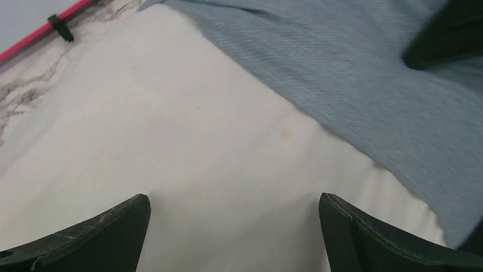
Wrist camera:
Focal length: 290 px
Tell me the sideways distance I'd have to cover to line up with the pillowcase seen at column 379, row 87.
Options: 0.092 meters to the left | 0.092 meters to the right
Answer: 0.092 meters to the right
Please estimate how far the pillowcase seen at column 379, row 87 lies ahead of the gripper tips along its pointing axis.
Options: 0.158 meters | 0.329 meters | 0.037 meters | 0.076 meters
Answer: 0.076 meters
